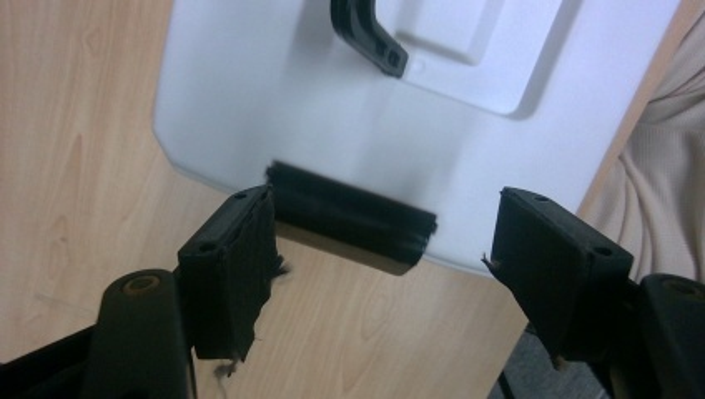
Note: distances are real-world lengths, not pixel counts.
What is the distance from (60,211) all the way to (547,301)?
370 mm

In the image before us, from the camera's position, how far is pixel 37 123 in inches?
11.46

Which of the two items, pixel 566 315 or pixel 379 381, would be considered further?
pixel 379 381

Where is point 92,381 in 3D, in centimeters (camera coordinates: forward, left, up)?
(4.7, 3.4, -2.4)

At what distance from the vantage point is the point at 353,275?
305 millimetres

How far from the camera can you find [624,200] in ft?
1.071

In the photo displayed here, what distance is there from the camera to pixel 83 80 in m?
0.282

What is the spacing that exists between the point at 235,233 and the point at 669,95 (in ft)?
1.354

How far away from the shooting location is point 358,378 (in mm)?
325

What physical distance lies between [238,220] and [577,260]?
71 mm

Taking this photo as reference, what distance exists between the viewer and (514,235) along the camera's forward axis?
9.3 cm

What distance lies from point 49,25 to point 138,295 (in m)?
0.325

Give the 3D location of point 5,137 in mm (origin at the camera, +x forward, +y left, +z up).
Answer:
(294, 284, 52)

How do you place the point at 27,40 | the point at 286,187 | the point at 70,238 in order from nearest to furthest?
1. the point at 286,187
2. the point at 27,40
3. the point at 70,238

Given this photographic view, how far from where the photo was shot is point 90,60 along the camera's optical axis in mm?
279

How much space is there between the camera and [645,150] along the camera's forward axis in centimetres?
32.7

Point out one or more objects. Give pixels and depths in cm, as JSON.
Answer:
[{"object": "black side latch", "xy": [350, 220], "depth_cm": 14.5}]

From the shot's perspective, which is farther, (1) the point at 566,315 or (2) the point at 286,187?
(2) the point at 286,187
